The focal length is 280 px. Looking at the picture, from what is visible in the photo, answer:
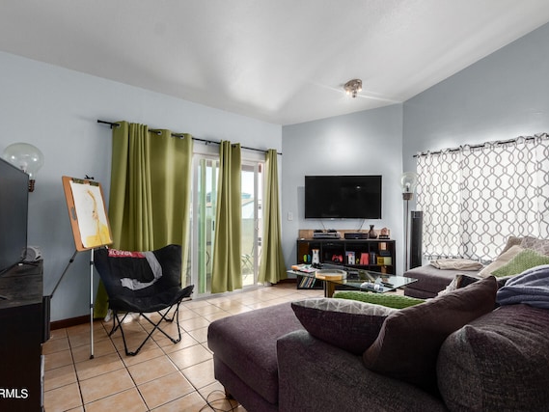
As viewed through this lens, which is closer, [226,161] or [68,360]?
[68,360]

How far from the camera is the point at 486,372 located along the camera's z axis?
69cm

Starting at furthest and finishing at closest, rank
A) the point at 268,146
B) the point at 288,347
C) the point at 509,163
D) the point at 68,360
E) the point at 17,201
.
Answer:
the point at 268,146 > the point at 509,163 > the point at 68,360 > the point at 17,201 > the point at 288,347

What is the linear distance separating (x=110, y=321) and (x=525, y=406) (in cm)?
341

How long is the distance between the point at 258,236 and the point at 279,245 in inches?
15.3

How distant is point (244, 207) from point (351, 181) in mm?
1795

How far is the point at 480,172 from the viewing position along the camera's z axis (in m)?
3.74

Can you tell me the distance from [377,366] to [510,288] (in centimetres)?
70

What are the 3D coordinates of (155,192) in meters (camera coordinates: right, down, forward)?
(-1.43, -0.16, 3.40)

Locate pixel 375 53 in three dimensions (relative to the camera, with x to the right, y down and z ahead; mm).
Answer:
(1087, -1638, 3079)

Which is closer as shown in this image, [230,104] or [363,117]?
[230,104]

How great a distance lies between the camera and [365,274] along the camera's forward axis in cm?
320

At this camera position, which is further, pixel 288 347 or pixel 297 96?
pixel 297 96

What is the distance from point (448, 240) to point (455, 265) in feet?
2.51

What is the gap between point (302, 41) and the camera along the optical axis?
2680 mm

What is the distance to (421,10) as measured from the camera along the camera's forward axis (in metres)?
2.52

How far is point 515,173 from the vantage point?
3443 millimetres

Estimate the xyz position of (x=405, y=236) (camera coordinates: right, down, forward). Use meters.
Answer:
(2.09, 0.49, 4.57)

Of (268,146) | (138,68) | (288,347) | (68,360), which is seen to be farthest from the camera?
(268,146)

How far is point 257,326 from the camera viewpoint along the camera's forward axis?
5.56 ft

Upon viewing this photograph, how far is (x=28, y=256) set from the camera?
2.34 metres

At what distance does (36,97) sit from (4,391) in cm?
278

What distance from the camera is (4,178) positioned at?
154 centimetres
